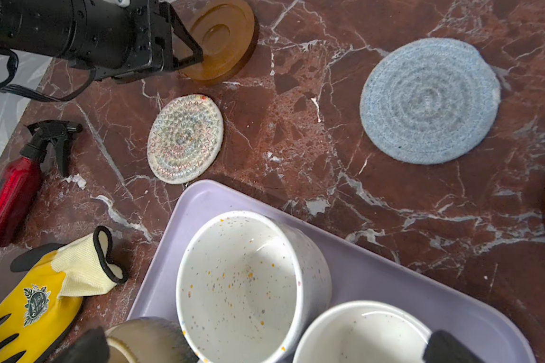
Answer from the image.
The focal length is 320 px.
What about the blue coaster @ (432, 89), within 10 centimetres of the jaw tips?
no
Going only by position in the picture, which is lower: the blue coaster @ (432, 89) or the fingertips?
the fingertips
